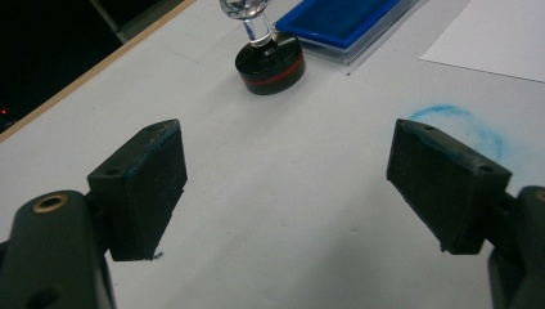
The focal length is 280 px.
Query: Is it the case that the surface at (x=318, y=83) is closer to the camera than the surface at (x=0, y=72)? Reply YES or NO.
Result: YES
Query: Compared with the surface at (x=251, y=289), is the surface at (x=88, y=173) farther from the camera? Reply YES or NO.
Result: YES
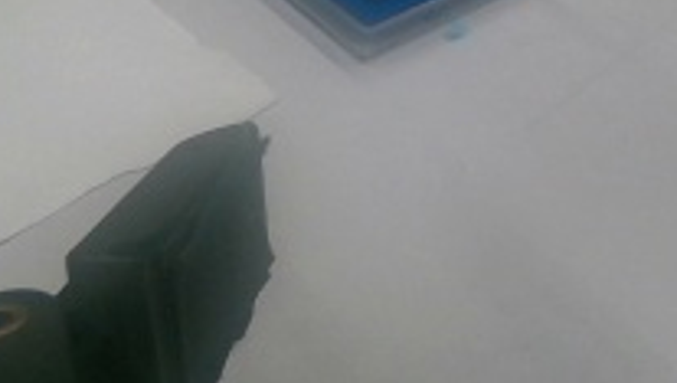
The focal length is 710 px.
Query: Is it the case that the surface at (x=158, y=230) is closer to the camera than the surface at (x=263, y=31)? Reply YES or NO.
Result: YES
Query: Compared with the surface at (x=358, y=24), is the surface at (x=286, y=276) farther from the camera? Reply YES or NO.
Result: NO
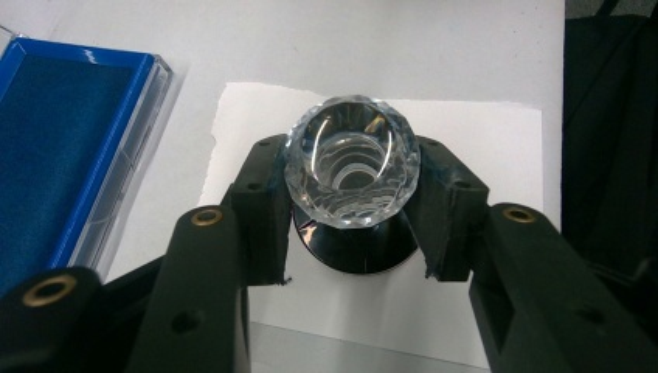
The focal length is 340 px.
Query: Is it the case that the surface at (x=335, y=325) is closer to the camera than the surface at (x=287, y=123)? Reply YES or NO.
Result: YES
